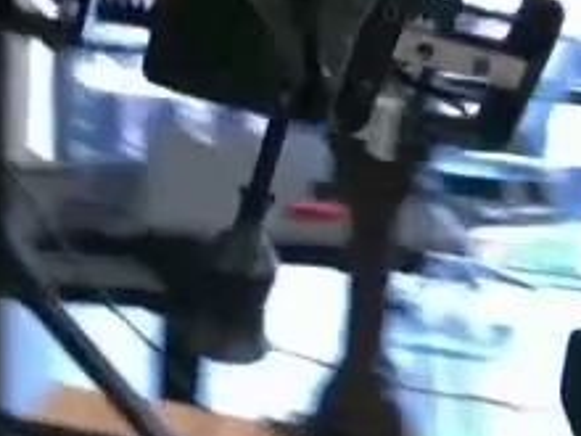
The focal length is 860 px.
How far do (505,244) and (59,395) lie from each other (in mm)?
3387

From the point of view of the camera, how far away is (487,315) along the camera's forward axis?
3798mm

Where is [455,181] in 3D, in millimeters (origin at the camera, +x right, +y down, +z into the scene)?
(664, -151, 3592)

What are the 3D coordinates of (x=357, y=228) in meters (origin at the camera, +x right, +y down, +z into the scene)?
(0.050, 0.008, 0.669)

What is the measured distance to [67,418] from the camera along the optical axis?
928 mm

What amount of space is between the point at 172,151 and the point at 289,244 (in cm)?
45.2

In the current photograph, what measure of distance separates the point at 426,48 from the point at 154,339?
98.4 cm

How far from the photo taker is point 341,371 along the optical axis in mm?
751

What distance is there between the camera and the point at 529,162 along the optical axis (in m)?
3.54

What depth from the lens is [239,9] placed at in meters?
0.25

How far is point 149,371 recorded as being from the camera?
1.19 m

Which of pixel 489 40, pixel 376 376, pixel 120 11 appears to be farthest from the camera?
pixel 376 376

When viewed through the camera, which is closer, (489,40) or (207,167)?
(489,40)

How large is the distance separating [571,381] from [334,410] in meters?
0.68

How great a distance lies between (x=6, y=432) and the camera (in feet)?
2.79

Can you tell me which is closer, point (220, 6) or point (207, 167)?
point (220, 6)

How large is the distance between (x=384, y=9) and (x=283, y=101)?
0.05 m

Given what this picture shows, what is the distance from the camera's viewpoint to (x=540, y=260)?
413.3 cm

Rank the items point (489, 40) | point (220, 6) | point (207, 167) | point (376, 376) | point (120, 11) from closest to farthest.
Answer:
point (220, 6) < point (120, 11) < point (489, 40) < point (376, 376) < point (207, 167)

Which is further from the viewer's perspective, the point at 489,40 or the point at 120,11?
the point at 489,40

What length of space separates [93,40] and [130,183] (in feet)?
4.09

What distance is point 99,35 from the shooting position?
28.3 centimetres

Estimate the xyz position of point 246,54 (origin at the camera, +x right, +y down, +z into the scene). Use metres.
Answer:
(-0.013, -0.047, 0.248)
